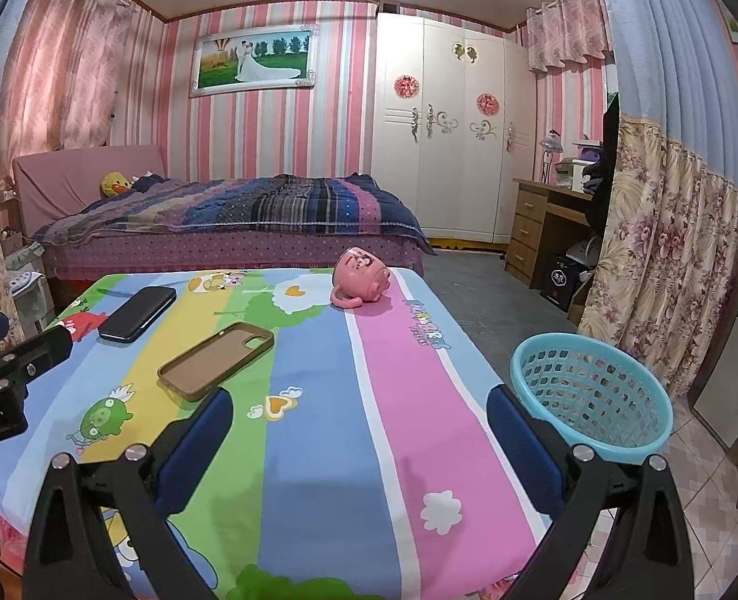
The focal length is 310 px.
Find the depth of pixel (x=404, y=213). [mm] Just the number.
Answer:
1255
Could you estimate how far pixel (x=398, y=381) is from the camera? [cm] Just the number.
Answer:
33.5
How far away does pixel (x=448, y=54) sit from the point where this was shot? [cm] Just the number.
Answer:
202.9
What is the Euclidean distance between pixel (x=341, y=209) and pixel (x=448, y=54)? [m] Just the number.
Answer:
2.113
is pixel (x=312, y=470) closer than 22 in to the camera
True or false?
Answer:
True.
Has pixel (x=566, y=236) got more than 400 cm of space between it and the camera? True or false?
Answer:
False.
